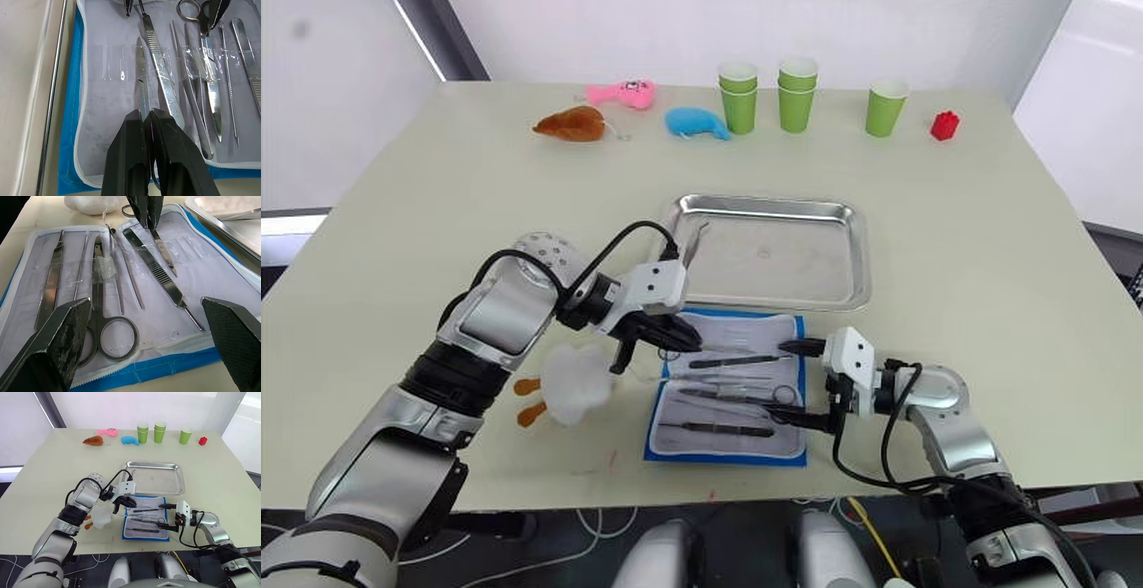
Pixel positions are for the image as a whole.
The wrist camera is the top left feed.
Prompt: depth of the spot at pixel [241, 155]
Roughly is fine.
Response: around 0.12m

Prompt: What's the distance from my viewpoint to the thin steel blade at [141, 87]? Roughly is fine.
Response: around 0.12m

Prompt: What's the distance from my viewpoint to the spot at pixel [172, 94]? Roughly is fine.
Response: around 0.12m

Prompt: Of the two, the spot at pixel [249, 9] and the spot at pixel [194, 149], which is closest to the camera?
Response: the spot at pixel [194, 149]

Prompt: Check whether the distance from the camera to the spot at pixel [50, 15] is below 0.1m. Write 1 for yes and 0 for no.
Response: 0

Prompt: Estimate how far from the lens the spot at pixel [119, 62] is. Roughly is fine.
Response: around 0.13m

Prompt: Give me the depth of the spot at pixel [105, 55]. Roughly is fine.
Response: around 0.13m

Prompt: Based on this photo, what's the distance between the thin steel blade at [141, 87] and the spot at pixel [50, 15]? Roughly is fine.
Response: around 0.13m

